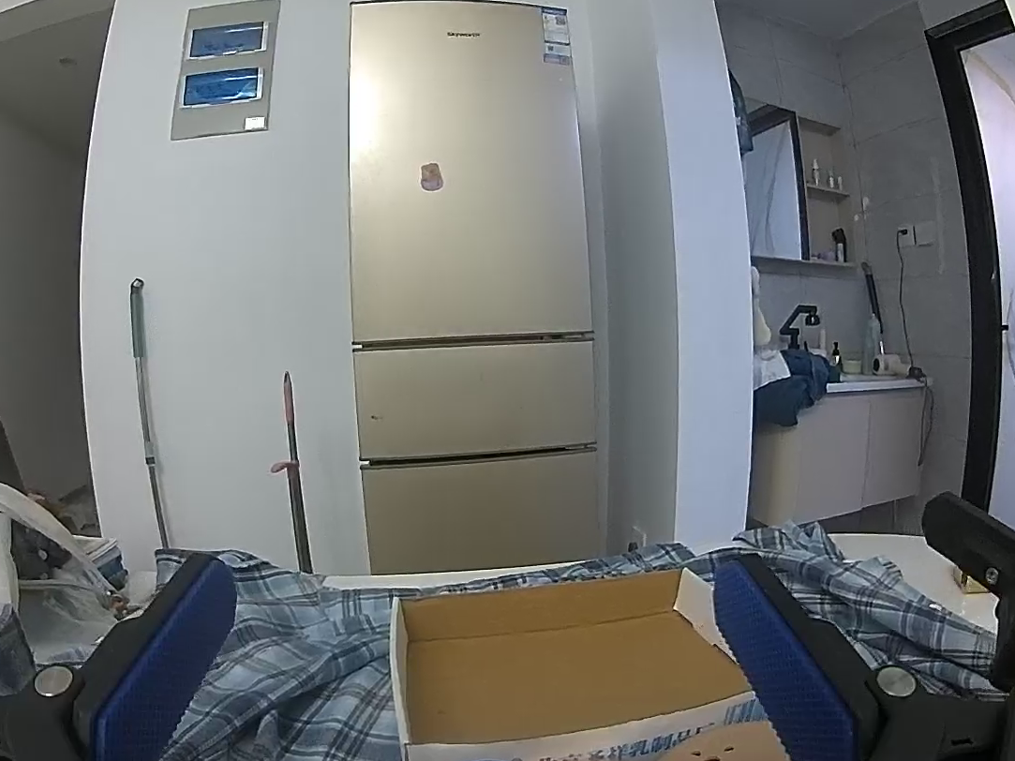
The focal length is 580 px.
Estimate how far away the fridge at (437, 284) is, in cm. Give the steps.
Real span ≈ 51.8 cm
Opposite edges: (351, 289), (589, 277)
Span in the image = √((589 - 351)² + (289 - 277)²) = 238 px
Depth = focal length · real span / span in the image = 580 · 51.8 / 238 = 126.2 cm
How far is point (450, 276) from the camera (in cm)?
119.6
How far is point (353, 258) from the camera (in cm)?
115.9
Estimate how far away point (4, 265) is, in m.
2.33
